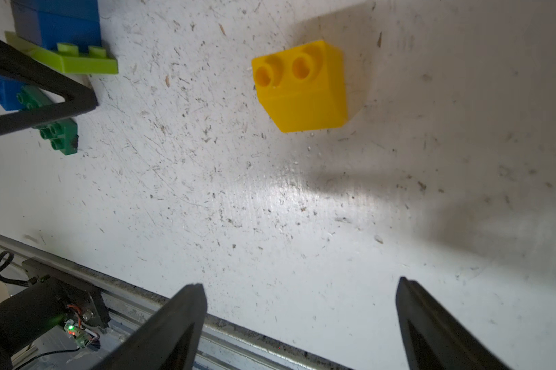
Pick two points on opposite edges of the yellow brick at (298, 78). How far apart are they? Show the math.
Real span ≈ 3.4 cm
Edges: (295, 47), (304, 130)
Span in pixels = sqrt((304 - 295)^2 + (130 - 47)^2) = 83 px
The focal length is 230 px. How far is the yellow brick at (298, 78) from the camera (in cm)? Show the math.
Distance = focal length * real span / span in pixels = 230 * 3.4 / 83 = 9.4 cm
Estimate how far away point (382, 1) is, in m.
0.096
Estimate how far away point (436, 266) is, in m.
0.119
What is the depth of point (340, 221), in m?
0.133
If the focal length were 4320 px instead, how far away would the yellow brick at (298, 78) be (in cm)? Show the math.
Distance = focal length * real span / span in pixels = 4320 * 3.4 / 83 = 177.0 cm
